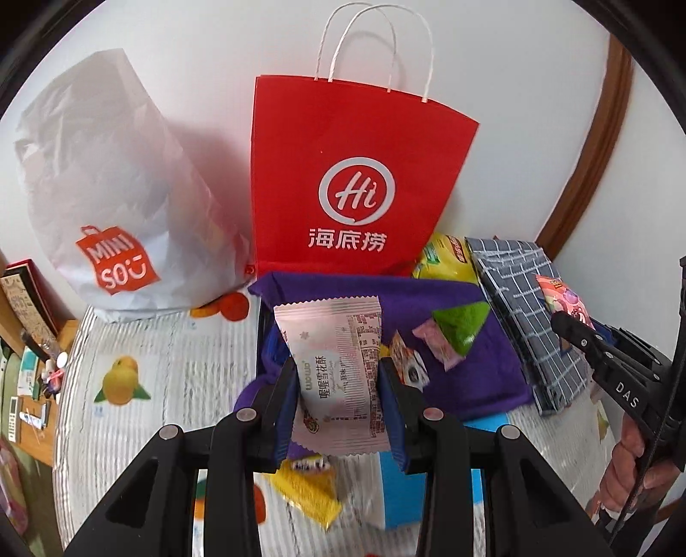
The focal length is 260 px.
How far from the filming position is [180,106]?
0.220 metres

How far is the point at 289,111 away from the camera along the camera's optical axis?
0.614 ft

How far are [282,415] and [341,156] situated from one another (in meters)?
0.235

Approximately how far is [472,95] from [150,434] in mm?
607

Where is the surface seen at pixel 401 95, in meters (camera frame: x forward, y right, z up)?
(0.186, 0.059, 0.187)

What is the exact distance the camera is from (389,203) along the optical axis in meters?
0.282

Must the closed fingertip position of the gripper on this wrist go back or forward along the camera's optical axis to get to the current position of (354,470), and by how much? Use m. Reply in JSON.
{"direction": "forward", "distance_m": 0.087}

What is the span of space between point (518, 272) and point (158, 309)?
1.997 ft

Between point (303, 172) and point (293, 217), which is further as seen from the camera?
point (293, 217)

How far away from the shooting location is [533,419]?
27.2 centimetres

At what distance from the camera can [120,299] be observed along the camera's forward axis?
0.240 m

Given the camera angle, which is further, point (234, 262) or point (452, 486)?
point (234, 262)

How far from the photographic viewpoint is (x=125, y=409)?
0.201 metres

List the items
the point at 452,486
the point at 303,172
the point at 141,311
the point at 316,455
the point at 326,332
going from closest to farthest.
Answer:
the point at 452,486, the point at 326,332, the point at 316,455, the point at 303,172, the point at 141,311

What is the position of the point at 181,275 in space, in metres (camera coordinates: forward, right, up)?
(0.252, -0.172, 0.024)

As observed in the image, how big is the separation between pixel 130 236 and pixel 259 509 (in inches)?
11.15

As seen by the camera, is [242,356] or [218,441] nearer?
[218,441]

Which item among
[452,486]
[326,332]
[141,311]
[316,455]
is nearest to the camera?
[452,486]

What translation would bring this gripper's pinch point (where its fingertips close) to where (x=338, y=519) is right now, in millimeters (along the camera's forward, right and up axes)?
(50, 0, -173)

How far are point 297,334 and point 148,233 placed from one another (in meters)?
0.192

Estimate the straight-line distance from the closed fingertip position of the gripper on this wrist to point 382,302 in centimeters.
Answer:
24.4

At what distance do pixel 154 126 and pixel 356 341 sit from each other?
9.77 inches

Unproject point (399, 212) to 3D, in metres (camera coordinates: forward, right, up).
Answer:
(0.293, 0.072, 0.100)

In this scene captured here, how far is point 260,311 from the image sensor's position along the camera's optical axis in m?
0.289

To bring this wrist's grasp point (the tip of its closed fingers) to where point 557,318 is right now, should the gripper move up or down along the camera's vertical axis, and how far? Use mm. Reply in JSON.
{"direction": "up", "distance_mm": 19}

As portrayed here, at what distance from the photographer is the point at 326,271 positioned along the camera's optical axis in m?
0.347

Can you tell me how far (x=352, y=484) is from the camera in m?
0.207
